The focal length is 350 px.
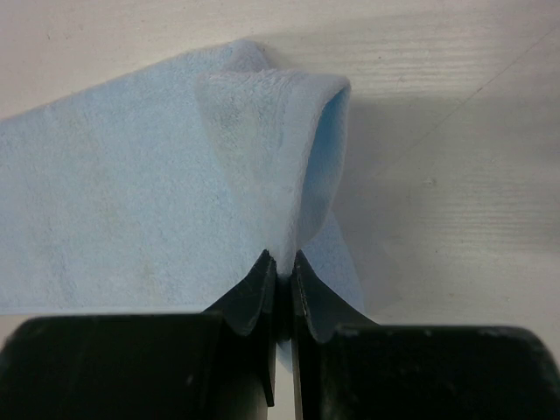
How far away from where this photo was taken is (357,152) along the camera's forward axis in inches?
7.54

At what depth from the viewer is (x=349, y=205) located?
0.201m

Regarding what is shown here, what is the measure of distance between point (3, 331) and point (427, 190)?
428 millimetres

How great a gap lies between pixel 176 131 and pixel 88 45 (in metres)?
0.083

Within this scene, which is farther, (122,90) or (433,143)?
(122,90)

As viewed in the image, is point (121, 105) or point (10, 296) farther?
point (10, 296)

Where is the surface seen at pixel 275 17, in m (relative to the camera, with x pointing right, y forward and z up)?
(-0.006, 0.184, 0.107)

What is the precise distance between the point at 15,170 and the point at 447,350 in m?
0.349

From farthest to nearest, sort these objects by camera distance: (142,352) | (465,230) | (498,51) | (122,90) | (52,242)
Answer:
(52,242)
(122,90)
(465,230)
(498,51)
(142,352)

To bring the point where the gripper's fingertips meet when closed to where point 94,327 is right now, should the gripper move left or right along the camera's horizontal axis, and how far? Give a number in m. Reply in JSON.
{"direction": "left", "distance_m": 0.017}

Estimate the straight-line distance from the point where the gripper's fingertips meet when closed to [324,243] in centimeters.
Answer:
6.8

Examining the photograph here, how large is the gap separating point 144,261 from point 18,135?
0.142m

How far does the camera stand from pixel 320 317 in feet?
0.262

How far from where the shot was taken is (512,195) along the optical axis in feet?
0.568

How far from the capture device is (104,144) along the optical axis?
24.5 cm

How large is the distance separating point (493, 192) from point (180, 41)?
196mm

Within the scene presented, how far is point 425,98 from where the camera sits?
17.3cm

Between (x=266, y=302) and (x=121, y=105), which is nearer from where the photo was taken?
(x=266, y=302)

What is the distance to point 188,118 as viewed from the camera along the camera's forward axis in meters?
0.218

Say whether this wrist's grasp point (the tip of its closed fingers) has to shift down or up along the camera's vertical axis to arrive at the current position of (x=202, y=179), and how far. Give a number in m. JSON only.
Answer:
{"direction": "up", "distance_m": 0.041}

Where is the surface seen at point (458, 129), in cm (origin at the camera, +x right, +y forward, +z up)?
(8.7, 17.2, 4.3)

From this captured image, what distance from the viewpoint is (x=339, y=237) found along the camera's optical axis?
0.686ft

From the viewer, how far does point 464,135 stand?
17.2 centimetres

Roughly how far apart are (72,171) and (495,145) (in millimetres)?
284

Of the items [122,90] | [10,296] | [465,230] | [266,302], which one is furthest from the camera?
[10,296]

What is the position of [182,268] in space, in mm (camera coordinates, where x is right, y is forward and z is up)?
(-78, 255, -39)

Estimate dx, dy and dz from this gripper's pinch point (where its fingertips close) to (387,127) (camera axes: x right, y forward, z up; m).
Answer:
(0.055, 0.033, 0.065)
